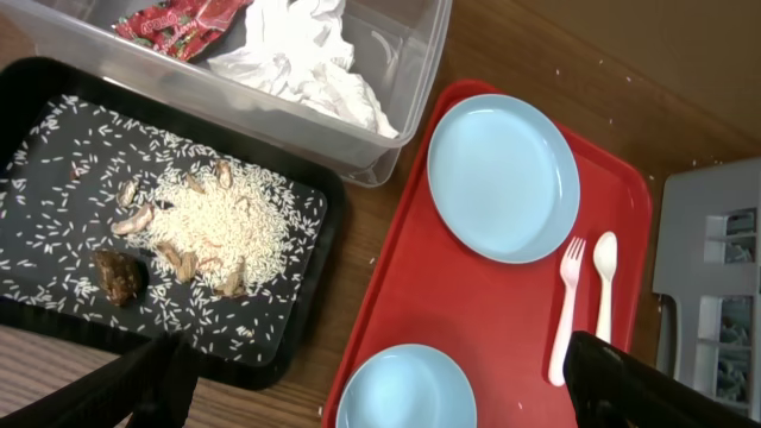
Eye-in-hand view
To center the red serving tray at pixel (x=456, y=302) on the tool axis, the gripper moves 7.5 centimetres right and 17.7 centimetres down.
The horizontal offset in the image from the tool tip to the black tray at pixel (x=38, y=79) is 27.2 centimetres left.
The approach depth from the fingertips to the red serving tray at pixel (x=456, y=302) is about 23.8 centimetres.
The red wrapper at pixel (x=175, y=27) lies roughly 37.7 centimetres from the fingertips.
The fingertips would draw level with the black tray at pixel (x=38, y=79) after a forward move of 24.8 centimetres.
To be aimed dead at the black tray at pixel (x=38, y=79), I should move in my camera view up.
